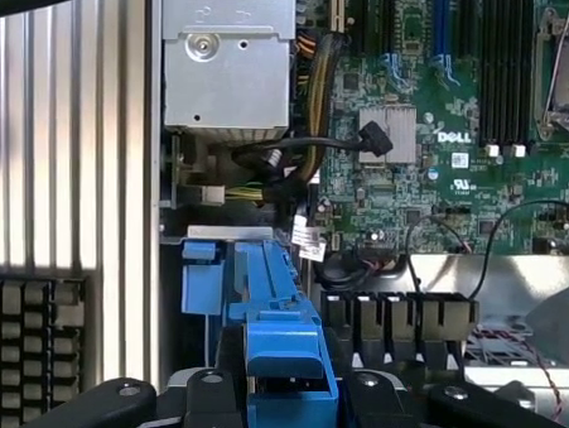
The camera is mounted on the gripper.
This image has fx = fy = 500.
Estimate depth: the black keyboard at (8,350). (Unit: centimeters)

38

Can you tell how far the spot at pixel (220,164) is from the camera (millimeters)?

400

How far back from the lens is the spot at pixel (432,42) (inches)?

16

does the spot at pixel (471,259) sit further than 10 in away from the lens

Yes

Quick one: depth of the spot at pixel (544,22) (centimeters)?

41

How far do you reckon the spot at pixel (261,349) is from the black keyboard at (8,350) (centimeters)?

35

